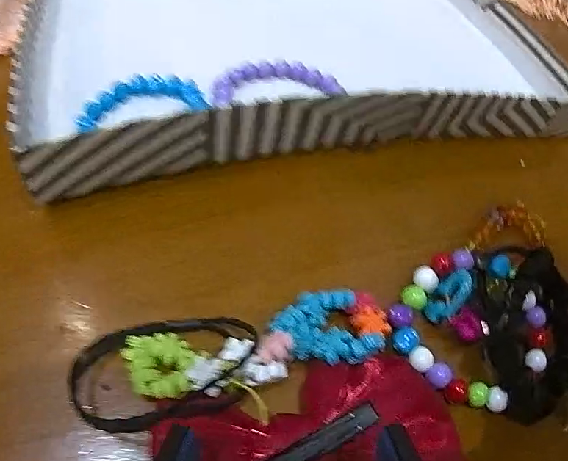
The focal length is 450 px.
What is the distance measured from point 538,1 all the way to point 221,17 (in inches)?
14.77

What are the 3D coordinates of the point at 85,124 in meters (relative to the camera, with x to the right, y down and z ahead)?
(-0.093, -0.054, 0.197)

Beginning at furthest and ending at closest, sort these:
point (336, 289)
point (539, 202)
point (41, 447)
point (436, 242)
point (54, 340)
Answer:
point (539, 202)
point (436, 242)
point (336, 289)
point (54, 340)
point (41, 447)

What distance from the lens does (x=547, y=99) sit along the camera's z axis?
21.9cm

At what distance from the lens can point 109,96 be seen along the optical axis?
0.210m

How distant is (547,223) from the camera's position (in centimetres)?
21.2

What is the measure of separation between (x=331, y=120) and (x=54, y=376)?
153 mm

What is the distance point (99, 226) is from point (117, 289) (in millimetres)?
32

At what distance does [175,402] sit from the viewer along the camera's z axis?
0.429 feet

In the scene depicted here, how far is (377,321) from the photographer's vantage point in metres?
0.154

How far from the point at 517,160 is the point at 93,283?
23.1 centimetres

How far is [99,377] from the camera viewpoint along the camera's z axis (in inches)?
5.63

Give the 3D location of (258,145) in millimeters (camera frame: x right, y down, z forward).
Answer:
(-11, -38, 196)

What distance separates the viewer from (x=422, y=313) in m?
0.171

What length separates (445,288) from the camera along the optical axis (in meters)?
0.165

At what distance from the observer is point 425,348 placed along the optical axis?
0.155 m

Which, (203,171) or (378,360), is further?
(203,171)

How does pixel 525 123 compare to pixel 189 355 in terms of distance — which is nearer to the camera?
pixel 189 355

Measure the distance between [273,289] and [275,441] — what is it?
0.198ft

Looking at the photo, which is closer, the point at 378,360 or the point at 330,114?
the point at 378,360

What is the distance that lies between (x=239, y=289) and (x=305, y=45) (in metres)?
0.170

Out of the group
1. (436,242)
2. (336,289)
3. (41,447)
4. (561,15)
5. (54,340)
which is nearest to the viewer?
(41,447)

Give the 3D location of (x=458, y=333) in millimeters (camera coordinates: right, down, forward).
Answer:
(70, 39, 166)
